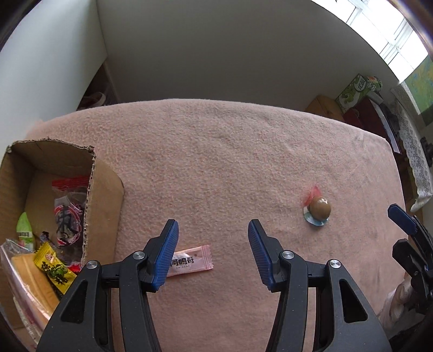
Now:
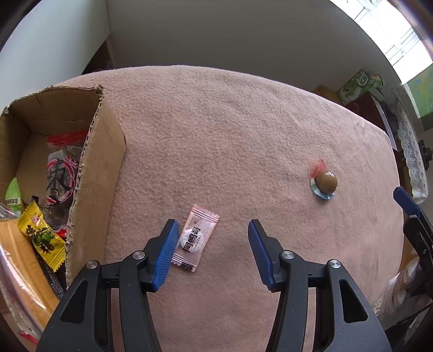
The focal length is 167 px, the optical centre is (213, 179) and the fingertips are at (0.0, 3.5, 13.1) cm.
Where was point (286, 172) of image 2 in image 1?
[278, 205]
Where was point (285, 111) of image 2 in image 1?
[278, 139]
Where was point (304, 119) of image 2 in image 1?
[297, 144]
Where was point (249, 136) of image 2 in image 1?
[240, 173]
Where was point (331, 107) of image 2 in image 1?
[327, 126]
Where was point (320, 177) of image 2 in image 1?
[313, 205]
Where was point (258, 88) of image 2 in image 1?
[249, 118]
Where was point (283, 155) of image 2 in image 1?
[274, 187]
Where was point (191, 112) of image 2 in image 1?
[182, 152]
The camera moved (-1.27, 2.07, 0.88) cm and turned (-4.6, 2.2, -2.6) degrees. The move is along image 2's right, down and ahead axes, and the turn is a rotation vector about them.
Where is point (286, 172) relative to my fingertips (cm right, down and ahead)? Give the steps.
Match in image 1: (278, 205)
Lens distortion: too large to triangulate
Depth by eye ≈ 14.2 cm
Right of the camera ≈ 6.7 cm
Down from the camera ≈ -0.6 cm
From the fingertips = (right, down, depth) - fingertips = (6.7, -0.6, 14.2) - (0.0, 3.5, 13.1) = (6.7, -4.1, 1.1) cm
If I closed now, would that point be between the fingertips? no
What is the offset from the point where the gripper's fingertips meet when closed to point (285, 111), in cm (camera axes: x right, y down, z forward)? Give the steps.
Match in image 1: (278, 139)
Lens distortion: too large to triangulate
Depth by eye ≈ 16.3 cm
Right of the camera ≈ 8.1 cm
Down from the camera ≈ -7.7 cm
From the fingertips = (right, down, depth) - fingertips = (8.1, -7.7, 16.3) - (0.0, 3.5, 13.1) = (8.1, -11.2, 3.2) cm
If I closed now, would that point be between the fingertips? no
